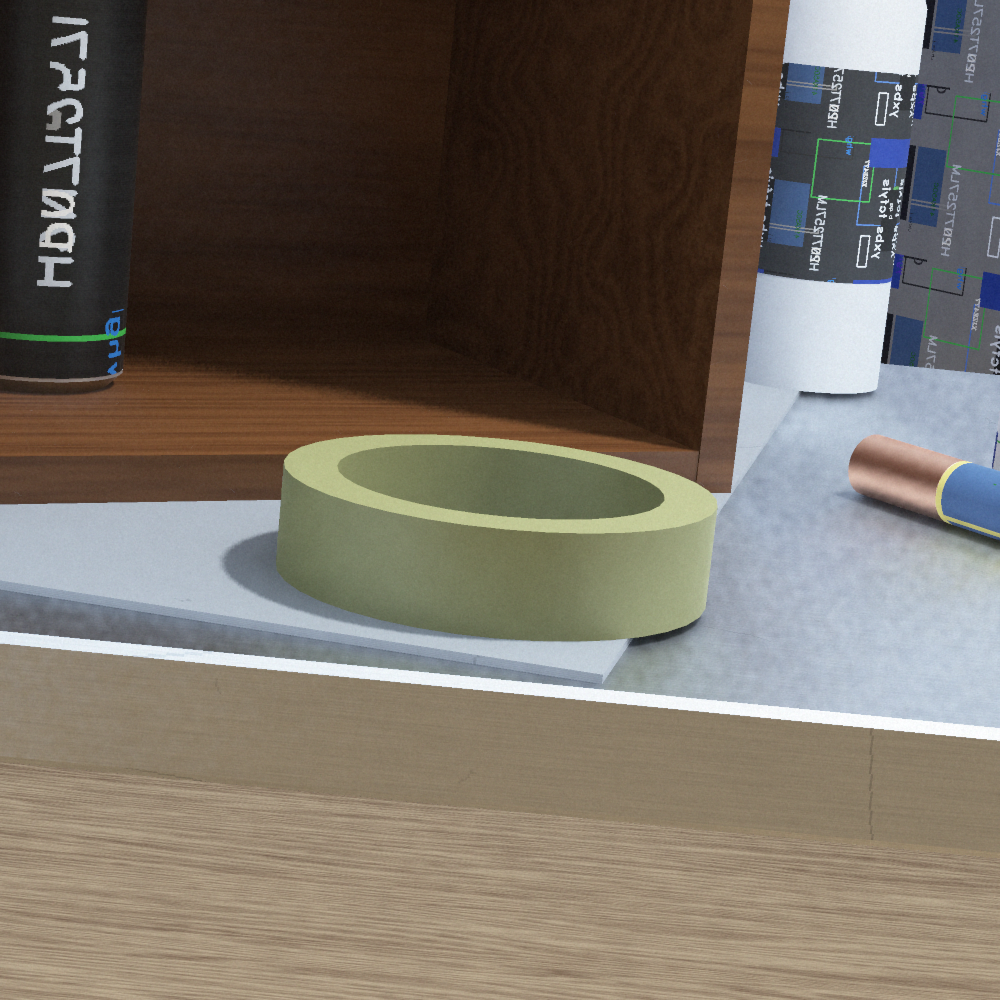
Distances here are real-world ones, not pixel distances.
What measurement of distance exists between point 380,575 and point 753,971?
1.76 metres

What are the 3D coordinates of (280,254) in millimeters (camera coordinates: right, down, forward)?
(-72, -80, 817)

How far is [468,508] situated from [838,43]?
32.7cm

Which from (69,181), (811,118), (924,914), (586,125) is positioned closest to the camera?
(69,181)

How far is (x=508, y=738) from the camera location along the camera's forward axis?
1.675 ft

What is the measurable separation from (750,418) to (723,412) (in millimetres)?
132

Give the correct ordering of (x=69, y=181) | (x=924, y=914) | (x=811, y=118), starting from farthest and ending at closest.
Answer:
(x=924, y=914), (x=811, y=118), (x=69, y=181)

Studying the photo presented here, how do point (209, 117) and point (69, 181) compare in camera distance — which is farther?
point (209, 117)

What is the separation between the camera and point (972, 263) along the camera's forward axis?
15.812ft

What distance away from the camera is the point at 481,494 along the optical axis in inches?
24.24

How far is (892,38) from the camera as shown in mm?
875

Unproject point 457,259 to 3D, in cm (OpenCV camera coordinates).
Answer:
(-1.4, -8.0, 82.7)

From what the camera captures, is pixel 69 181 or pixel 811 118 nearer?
pixel 69 181

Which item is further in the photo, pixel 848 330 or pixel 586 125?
pixel 848 330

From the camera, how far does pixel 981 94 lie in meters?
4.78

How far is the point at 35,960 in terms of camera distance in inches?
82.84

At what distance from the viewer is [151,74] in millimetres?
782

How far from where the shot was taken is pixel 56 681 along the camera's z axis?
0.51 metres

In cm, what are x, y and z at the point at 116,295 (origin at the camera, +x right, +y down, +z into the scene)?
(-10.7, -5.7, 69.4)

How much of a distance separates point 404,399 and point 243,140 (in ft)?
0.40

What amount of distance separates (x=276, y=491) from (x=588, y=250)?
157mm

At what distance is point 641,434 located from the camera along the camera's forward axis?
28.21 inches

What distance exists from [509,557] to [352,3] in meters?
0.33
